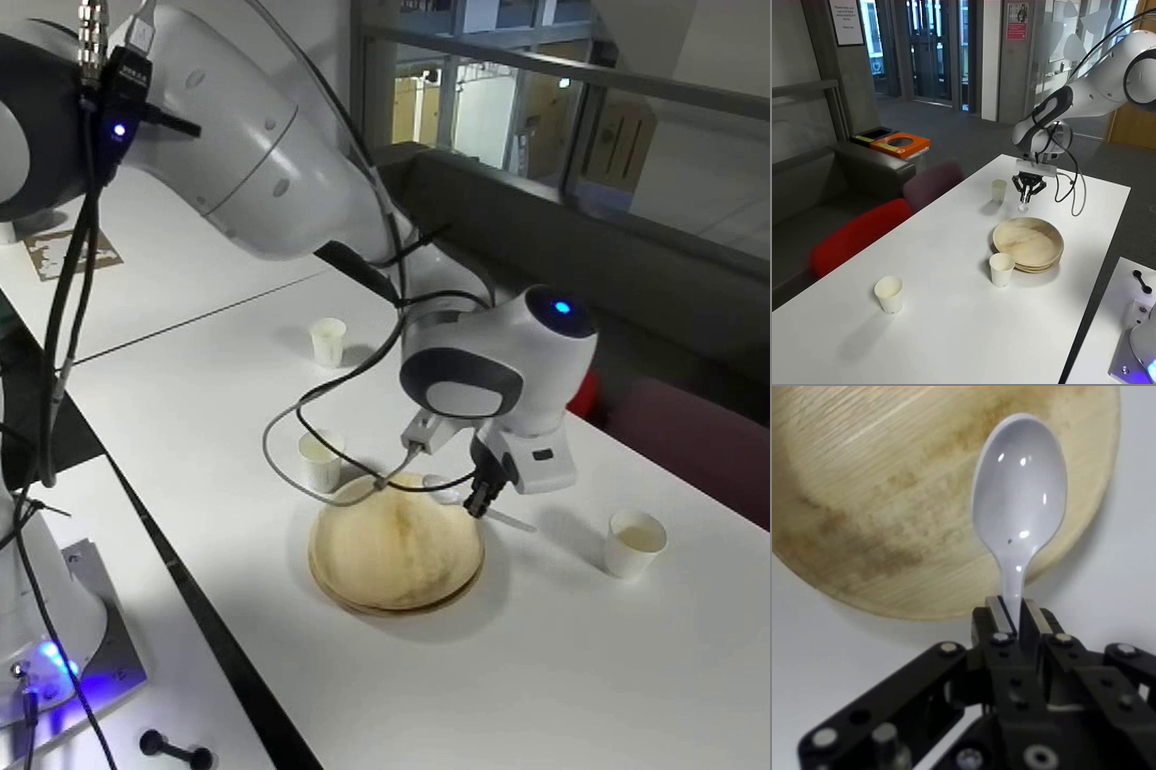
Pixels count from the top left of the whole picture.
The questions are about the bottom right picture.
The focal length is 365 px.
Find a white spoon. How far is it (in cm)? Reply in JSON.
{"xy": [1020, 503], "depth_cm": 16.4}
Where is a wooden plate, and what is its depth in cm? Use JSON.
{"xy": [837, 561], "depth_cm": 24.5}
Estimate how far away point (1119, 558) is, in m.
0.313
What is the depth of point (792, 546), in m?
0.230
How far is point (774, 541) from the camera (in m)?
0.223
